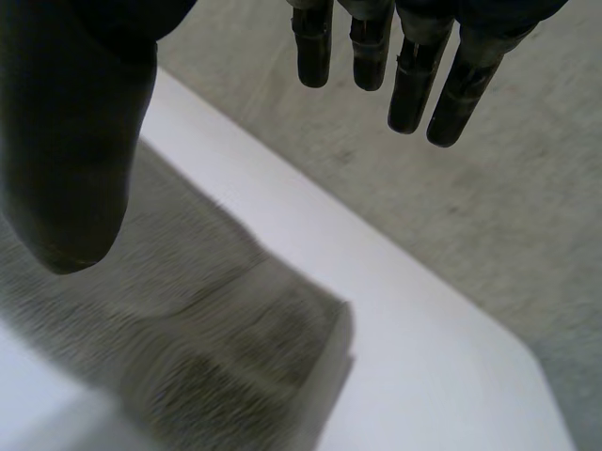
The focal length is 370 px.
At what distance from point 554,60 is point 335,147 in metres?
0.34

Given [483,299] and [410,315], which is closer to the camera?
[410,315]

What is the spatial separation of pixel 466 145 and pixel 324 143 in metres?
0.23

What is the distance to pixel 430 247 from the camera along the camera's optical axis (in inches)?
24.90

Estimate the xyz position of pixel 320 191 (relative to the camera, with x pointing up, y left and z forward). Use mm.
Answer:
(56, -40, 664)

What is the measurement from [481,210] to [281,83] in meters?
0.41

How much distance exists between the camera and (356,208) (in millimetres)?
665

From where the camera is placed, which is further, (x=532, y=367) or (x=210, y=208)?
(x=532, y=367)

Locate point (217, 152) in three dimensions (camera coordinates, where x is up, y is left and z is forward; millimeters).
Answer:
(106, 121, 563)

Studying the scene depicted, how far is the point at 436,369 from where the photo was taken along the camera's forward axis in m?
0.39

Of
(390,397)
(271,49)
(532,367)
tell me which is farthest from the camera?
(271,49)

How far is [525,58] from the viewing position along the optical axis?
0.53 meters

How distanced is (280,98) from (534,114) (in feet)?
1.34

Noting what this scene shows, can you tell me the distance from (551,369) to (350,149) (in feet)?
1.62

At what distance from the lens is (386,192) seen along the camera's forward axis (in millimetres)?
641

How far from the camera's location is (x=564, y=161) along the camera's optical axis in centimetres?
53.8

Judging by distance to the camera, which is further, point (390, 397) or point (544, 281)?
point (544, 281)

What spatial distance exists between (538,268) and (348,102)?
16.00 inches

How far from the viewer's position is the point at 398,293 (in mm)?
501

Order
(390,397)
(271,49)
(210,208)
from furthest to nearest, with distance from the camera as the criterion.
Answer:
(271,49), (210,208), (390,397)

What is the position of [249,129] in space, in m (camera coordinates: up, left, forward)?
(0.178, 0.091, 0.707)

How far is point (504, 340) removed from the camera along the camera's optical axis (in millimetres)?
570

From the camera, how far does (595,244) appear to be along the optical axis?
0.55 meters
